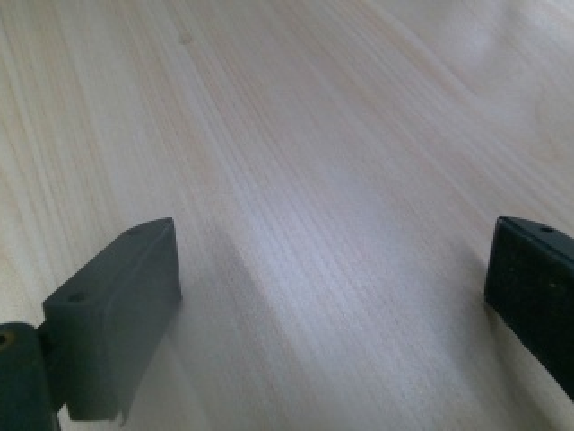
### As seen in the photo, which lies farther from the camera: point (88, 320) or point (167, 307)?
point (167, 307)

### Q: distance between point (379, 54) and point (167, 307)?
11.6 centimeters

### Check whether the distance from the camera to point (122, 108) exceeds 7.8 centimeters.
yes

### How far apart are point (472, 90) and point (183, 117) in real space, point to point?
10.1 centimeters

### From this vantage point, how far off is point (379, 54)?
14.6 centimeters

